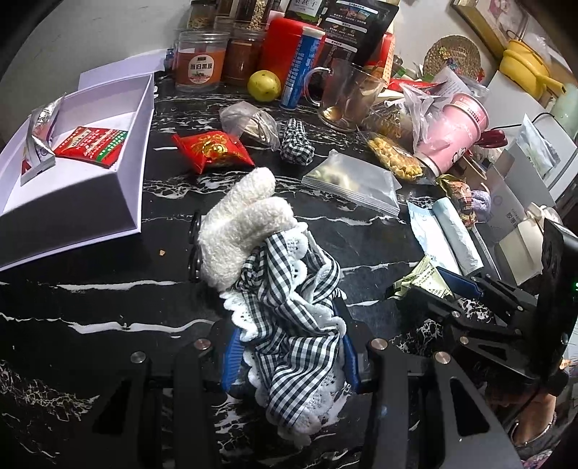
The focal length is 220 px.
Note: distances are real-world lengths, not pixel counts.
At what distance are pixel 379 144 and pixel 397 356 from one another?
0.963 feet

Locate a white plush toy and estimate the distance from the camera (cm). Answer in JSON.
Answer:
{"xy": [246, 231], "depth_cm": 9.9}

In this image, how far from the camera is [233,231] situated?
3.96 inches

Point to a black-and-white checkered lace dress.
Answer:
(289, 318)

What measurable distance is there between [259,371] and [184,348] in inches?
1.88

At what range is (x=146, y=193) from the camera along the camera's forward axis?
0.158m

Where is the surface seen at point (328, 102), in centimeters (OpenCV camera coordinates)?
(6.2, -21.7, 28.6)

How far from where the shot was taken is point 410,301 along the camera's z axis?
0.162 metres

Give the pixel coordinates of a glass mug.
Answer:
[347, 97]

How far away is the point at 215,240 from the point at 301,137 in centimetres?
17.5

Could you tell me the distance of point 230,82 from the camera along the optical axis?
32.1 centimetres

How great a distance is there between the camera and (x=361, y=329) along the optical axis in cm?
8.8

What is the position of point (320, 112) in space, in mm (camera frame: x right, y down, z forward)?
(52, -213, 309)

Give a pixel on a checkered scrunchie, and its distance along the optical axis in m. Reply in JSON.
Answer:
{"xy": [296, 144], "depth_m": 0.199}

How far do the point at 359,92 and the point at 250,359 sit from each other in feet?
1.116

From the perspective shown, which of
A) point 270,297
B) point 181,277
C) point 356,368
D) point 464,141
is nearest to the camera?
point 356,368

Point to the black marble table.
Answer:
(90, 310)

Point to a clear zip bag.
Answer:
(354, 180)

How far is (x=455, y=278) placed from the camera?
0.168 m

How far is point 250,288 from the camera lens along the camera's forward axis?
10.3cm

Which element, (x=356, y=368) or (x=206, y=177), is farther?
(x=206, y=177)

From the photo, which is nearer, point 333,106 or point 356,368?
point 356,368

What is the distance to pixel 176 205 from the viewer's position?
160 millimetres
